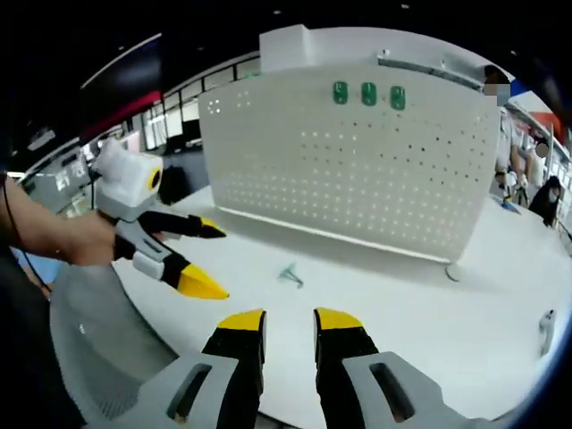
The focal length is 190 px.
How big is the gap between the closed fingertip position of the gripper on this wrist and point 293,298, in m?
0.187

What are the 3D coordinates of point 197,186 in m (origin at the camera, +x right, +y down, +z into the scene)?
(-1.326, -0.499, 2.464)

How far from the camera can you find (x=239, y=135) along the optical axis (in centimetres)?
41.4

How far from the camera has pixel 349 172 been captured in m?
0.344

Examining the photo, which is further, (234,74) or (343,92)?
(234,74)

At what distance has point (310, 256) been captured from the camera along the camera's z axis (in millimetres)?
387

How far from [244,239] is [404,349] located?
1.334 feet

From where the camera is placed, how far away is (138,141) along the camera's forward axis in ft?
1.922

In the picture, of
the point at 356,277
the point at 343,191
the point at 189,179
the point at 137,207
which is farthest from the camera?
the point at 189,179

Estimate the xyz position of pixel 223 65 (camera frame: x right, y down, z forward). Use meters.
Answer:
(-1.429, -3.389, 2.903)

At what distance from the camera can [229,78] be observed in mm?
3103

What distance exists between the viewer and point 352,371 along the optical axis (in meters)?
0.046

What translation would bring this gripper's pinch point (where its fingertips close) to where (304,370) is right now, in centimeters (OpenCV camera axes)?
(0.8, 14.1, 6.4)

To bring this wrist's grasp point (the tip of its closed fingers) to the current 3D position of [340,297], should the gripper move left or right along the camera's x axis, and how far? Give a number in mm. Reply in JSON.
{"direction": "right", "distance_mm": 76}

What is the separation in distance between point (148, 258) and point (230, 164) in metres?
0.395

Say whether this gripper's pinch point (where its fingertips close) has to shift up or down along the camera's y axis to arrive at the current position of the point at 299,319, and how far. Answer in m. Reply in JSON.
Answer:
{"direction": "down", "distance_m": 0.096}

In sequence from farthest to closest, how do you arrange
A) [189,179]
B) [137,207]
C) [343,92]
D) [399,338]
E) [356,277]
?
1. [189,179]
2. [356,277]
3. [343,92]
4. [399,338]
5. [137,207]

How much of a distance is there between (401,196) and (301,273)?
24.4 centimetres

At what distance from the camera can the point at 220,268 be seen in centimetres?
36.5

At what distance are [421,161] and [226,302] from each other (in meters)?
0.423

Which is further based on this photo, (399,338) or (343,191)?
(343,191)

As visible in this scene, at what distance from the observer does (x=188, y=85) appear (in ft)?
11.366

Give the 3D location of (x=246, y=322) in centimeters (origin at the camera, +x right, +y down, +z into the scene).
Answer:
(-2.2, 5.1, 8.4)

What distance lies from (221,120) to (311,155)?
0.849 ft

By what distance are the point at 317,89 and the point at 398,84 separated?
5.85 inches

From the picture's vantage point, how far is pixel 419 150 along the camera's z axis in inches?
10.14

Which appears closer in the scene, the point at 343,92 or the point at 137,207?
the point at 137,207
